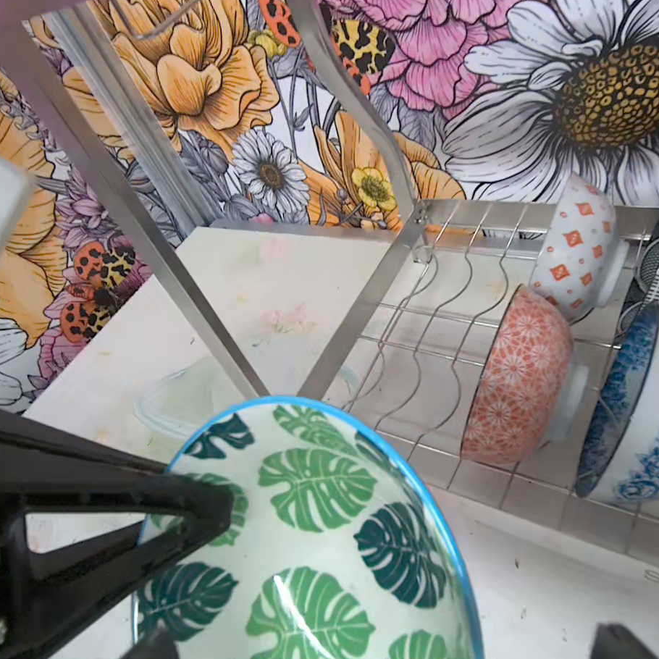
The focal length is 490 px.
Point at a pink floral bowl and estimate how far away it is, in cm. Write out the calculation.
Position in the image: (531, 384)
Opposite edges: (503, 463), (558, 312)
Span in the image = sqrt((558 - 503)^2 + (463 - 312)^2) = 161 px
Real span: about 9.2 cm
Distance from the camera = focal length * real span / span in the image = 490 * 9.2 / 161 = 28.0 cm
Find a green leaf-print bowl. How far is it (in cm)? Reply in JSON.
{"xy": [319, 617], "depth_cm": 18.1}
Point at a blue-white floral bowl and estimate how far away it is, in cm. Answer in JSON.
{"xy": [657, 442], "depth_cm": 23.9}
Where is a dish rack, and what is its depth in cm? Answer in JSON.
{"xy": [416, 330], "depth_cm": 50.0}
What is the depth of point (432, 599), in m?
0.159
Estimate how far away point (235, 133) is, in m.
0.659
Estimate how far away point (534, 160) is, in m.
0.486
